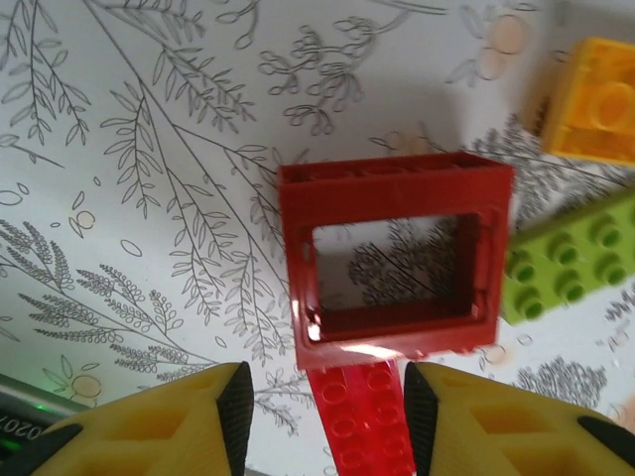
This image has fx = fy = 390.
[request] Based on the image, should the gripper go right or left to steer clear of the long red brick at 358,421?
1: right
2: left
[reply] 2: left
[request] Right or left — which way should the gripper go to back away from the red frame brick at 397,185?
1: right
2: left
[reply] 2: left
[request] Toward the long red brick at 358,421, does the red frame brick at 397,185 need to move up or down in the image?
1: up
2: down
[reply] 2: down
